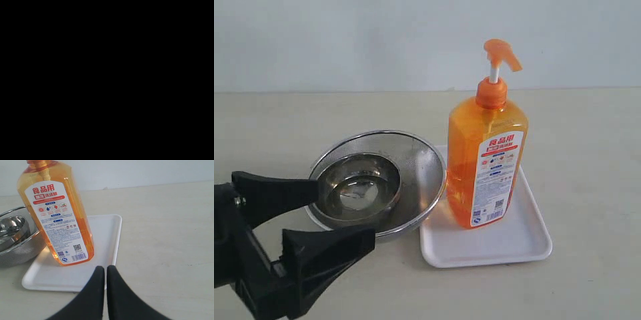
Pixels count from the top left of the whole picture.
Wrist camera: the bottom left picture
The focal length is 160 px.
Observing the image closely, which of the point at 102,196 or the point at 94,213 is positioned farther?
the point at 102,196

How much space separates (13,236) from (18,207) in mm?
152

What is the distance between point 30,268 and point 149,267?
256mm

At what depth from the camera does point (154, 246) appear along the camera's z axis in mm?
369

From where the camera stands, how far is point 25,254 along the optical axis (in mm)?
350

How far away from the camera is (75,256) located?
13.28 inches

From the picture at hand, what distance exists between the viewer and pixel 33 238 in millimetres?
338

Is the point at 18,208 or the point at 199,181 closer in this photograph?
the point at 18,208

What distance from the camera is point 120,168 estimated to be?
0.623 metres

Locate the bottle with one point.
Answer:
(58,216)

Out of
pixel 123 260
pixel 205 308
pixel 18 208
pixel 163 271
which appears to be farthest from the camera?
pixel 18 208

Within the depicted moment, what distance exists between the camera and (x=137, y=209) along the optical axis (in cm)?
51.6

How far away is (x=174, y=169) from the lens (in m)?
0.587

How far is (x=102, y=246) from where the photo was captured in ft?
1.305

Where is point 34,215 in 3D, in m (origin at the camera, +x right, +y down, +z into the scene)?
(-0.117, -0.029, 0.272)

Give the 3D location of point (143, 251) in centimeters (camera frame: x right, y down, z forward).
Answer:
(8.2, 4.1, 36.1)

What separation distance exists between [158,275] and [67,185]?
22.3cm

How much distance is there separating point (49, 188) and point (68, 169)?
0.043m
